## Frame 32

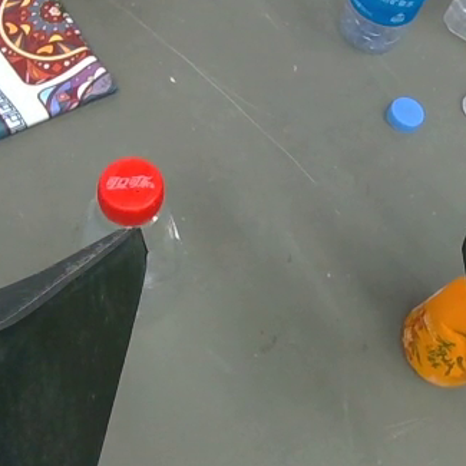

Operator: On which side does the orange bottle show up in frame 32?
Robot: Right
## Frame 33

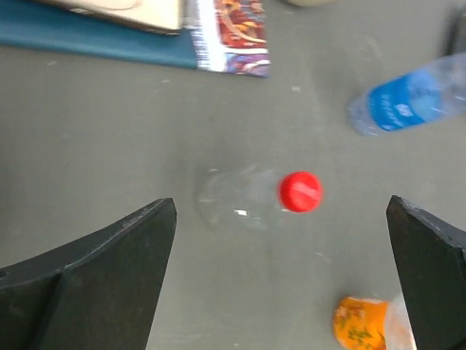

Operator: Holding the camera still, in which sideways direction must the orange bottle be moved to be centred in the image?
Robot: Left
